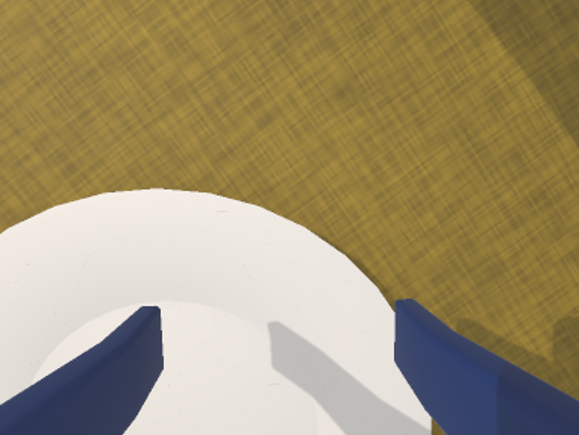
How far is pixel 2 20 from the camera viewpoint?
7.44 inches

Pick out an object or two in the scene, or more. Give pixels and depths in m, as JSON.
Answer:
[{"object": "plate", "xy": [237, 346], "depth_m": 0.215}]

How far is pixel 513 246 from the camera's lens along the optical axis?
0.220m

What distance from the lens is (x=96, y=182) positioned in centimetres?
20.2

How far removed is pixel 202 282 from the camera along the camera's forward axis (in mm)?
205

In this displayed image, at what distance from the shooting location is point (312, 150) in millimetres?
207

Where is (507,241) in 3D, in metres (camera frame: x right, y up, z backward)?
(0.106, -0.012, -0.220)

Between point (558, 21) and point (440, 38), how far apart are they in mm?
55

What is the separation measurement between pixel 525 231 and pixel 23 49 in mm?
246

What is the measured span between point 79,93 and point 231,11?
7.7 cm

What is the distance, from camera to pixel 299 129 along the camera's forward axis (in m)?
0.205

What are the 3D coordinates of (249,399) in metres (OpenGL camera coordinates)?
(-0.020, -0.091, -0.219)

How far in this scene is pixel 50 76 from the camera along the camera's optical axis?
0.636 feet

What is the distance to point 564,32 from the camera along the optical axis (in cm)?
20.6

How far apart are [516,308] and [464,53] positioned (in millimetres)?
127
